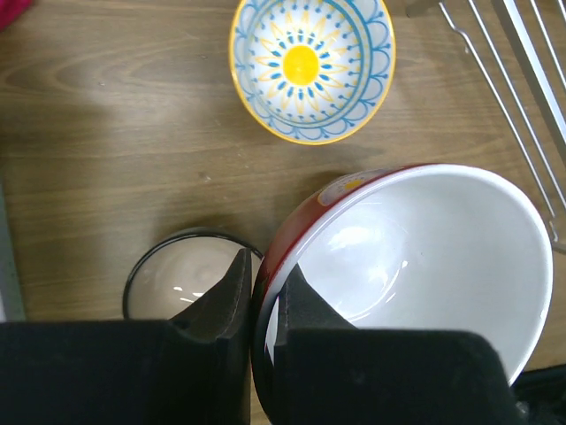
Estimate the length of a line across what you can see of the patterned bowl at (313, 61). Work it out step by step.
Real span ≈ 11.9 cm
Edge pixels: (232, 72), (393, 72)
Apparent span = 393 − 232 = 161 px
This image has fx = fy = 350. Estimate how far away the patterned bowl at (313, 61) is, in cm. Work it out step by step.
Depth = focal length × real span ÷ apparent span = 350 × 11.9 ÷ 161 = 25.9 cm
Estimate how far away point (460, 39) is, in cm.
32.7
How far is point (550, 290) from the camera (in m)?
0.131
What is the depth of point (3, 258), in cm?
27.4
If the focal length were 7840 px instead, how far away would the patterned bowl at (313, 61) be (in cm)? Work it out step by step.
Depth = focal length × real span ÷ apparent span = 7840 × 11.9 ÷ 161 = 579.5 cm
